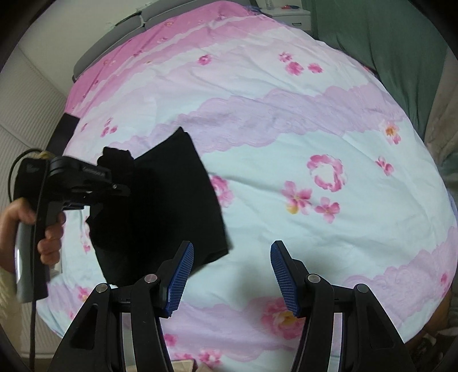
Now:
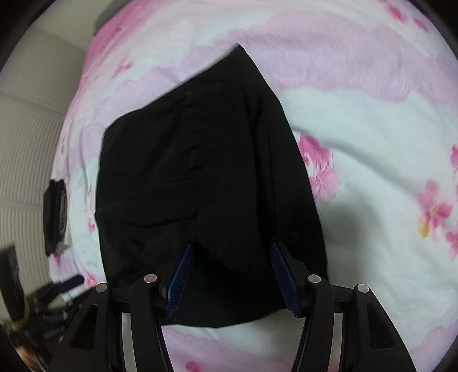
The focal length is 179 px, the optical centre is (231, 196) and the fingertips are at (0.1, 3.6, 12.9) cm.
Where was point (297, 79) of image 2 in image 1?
[211, 146]
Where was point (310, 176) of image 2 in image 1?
[217, 195]
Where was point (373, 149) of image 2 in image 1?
[250, 175]
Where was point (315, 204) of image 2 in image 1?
[221, 209]
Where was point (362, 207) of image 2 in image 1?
[247, 206]
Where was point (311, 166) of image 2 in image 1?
[218, 190]
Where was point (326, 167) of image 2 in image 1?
[226, 189]
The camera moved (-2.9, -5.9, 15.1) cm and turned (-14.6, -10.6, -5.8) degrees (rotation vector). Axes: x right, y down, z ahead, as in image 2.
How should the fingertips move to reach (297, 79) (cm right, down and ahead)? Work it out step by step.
In image 1: (211, 146)
Lens distortion: too large to triangulate
Estimated depth ≈ 13.7 cm
Right of the camera ≈ 6.5 cm
Down from the camera ≈ -11.4 cm
Offset = (right, down, depth) - fingertips = (6.5, -11.4, 13.7) - (0.1, 3.6, 12.9) = (6.4, -15.0, 0.8) cm
Between the fingers? no
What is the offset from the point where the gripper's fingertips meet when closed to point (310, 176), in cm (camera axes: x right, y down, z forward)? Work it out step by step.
In image 1: (217, 195)
Lens distortion: too large to triangulate
Estimated depth ≈ 13.5 cm
Right of the camera ≈ 6.4 cm
Down from the camera ≈ -1.6 cm
Offset = (right, down, depth) - fingertips = (6.4, -1.6, 13.5) - (0.1, 3.6, 12.9) = (6.3, -5.2, 0.6) cm
Between the fingers? no
